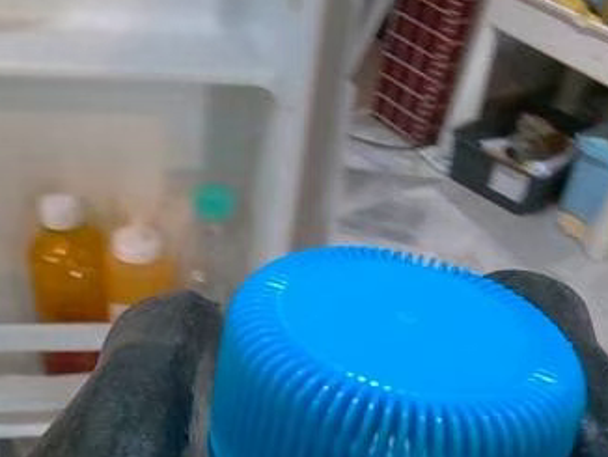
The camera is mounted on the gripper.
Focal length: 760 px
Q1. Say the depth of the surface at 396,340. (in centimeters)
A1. About 6.5 centimeters.

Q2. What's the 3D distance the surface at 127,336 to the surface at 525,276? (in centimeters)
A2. Roughly 4.5 centimeters.

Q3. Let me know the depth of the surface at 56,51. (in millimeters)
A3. I'd estimate 489 millimeters.

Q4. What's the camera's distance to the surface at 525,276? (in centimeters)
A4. Approximately 8.6 centimeters.

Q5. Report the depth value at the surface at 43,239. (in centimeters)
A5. Looks like 58.2 centimeters.

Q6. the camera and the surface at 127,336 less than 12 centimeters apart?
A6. Yes

